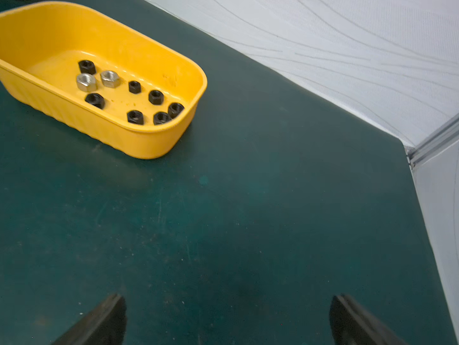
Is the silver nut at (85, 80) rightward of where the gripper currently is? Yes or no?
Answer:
No.
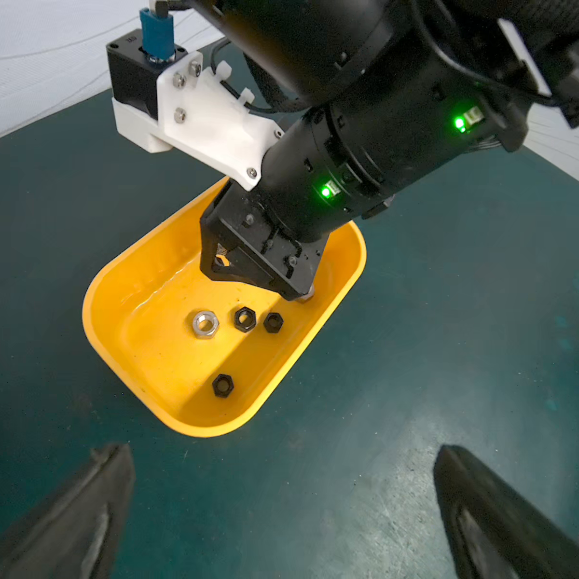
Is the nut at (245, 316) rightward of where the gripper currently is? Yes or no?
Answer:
No.
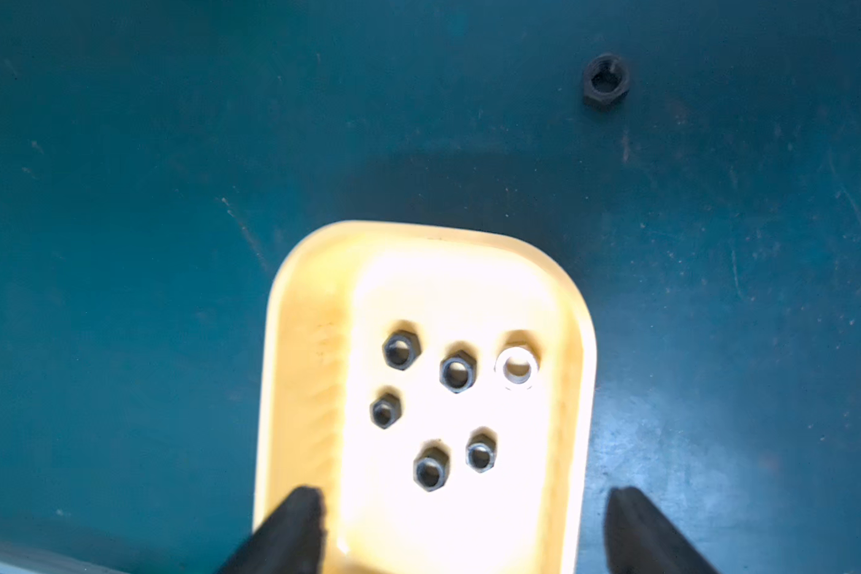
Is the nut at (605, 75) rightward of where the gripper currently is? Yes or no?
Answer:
Yes.
